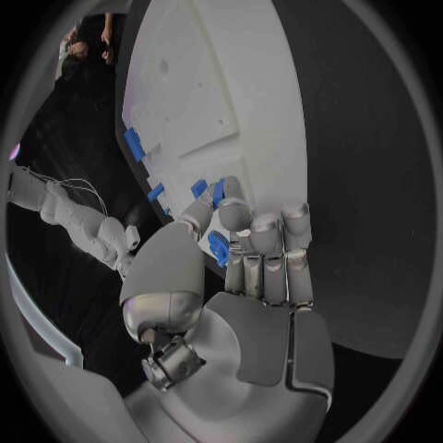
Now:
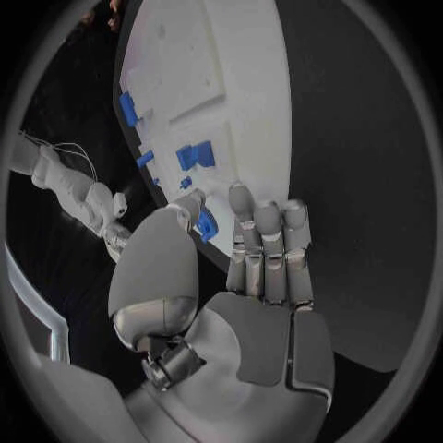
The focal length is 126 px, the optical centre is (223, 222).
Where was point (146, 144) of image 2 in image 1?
[155, 178]
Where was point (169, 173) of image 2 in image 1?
[182, 206]
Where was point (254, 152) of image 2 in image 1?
[271, 186]
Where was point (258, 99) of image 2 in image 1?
[273, 135]
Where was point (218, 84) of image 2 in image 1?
[231, 122]
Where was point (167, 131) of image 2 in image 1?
[177, 166]
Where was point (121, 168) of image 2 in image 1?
[129, 198]
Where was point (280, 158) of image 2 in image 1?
[297, 189]
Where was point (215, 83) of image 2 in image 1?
[228, 121]
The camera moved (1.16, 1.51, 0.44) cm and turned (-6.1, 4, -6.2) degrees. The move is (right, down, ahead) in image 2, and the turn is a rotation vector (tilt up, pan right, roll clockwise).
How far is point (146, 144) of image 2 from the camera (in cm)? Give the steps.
In image 1: (155, 178)
Lens distortion: too large to triangulate
Depth by eye ≈ 24.3 cm
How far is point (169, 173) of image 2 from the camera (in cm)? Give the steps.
In image 1: (182, 206)
Lens distortion: too large to triangulate
Depth by eye ≈ 23.4 cm
